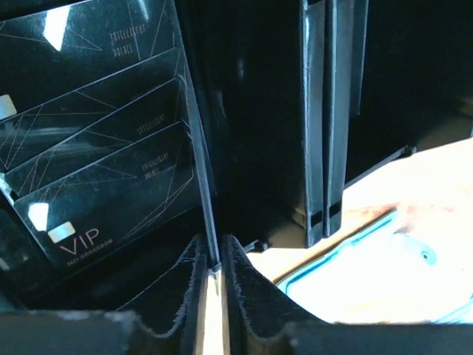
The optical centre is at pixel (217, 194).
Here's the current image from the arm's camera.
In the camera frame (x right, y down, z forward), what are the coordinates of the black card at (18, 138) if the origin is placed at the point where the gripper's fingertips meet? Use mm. (-77, -40, 0)
